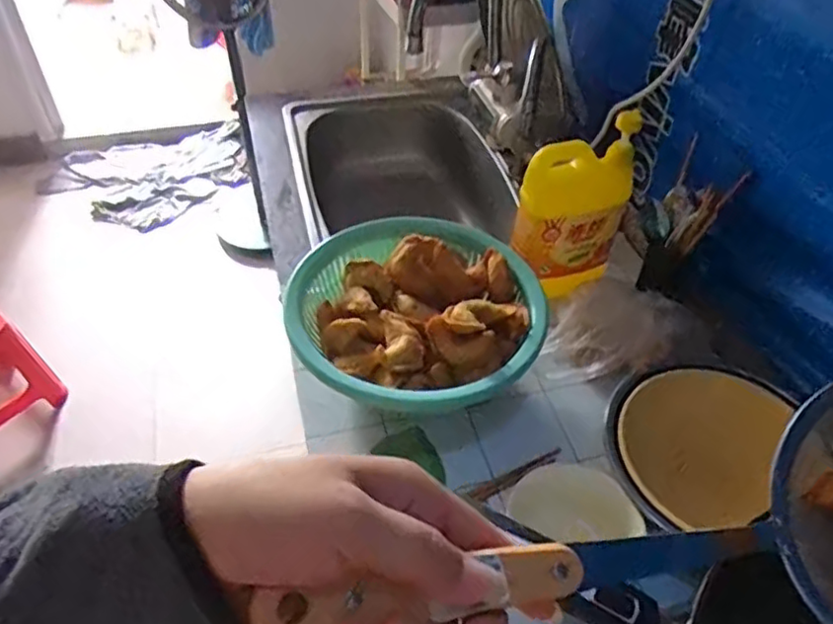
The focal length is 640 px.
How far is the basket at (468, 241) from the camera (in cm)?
72.9
